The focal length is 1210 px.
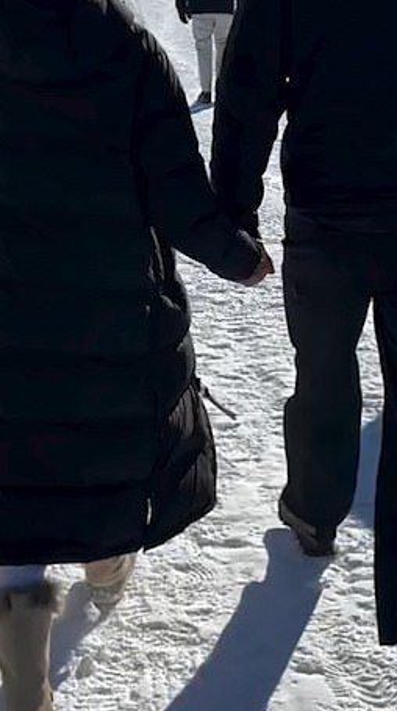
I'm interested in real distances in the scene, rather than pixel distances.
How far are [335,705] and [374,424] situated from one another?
4.91 feet

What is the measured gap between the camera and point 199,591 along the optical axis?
319cm

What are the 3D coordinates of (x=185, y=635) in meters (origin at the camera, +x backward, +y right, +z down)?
(-3.02, -0.03, 0.68)

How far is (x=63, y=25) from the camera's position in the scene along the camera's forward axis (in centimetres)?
213

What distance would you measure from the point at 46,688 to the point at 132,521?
1.43ft

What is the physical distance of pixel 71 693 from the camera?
282 cm

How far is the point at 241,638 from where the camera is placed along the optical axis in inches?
118

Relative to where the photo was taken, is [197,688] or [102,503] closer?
[102,503]

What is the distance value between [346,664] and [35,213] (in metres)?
1.35

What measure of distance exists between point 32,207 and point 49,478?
0.52m

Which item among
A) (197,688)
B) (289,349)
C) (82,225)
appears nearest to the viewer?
(82,225)

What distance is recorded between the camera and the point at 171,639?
301 centimetres

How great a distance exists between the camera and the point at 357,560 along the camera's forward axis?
10.8 feet

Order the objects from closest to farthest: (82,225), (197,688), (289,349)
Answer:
(82,225) → (197,688) → (289,349)

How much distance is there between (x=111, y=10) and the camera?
2177 mm

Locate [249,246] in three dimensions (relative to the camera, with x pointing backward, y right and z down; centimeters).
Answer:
(-246, 10, -22)

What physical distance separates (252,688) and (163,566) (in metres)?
0.57

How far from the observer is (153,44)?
2238 mm

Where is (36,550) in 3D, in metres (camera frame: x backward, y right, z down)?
(-2.38, -0.31, 0.38)

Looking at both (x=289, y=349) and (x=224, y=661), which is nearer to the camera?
(x=224, y=661)

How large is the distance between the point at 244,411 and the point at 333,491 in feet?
4.00

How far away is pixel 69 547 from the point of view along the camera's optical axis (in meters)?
2.38

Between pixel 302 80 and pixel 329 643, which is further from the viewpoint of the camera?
pixel 329 643
